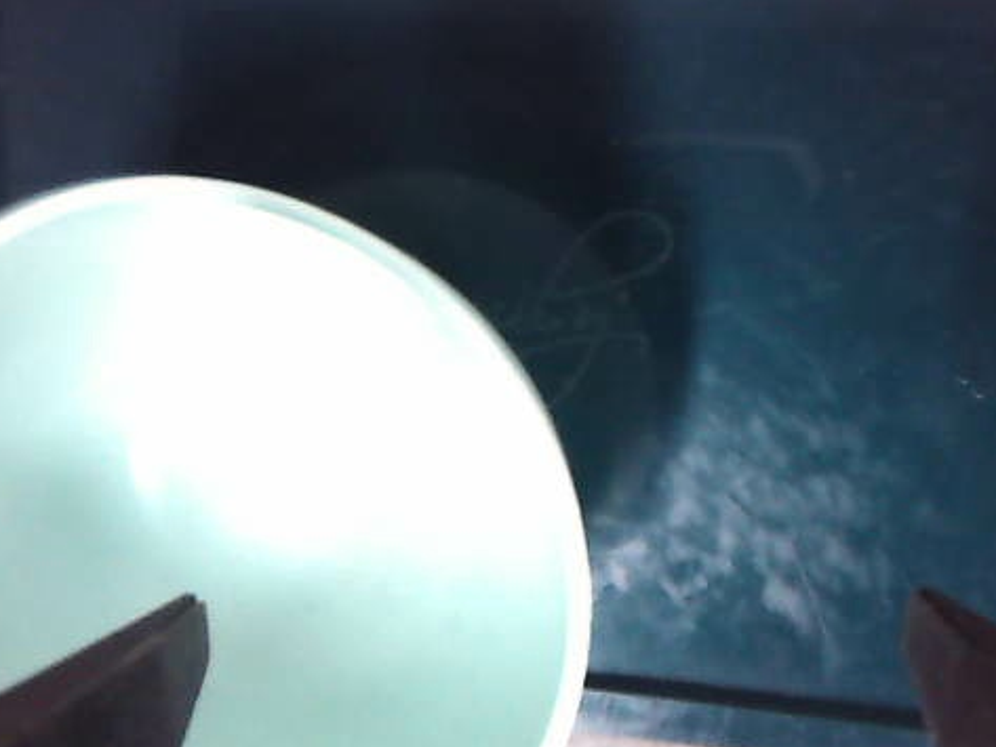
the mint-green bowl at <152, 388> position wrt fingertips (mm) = left by 77 / up by 8 / forward by 64
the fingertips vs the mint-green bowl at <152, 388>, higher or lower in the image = lower
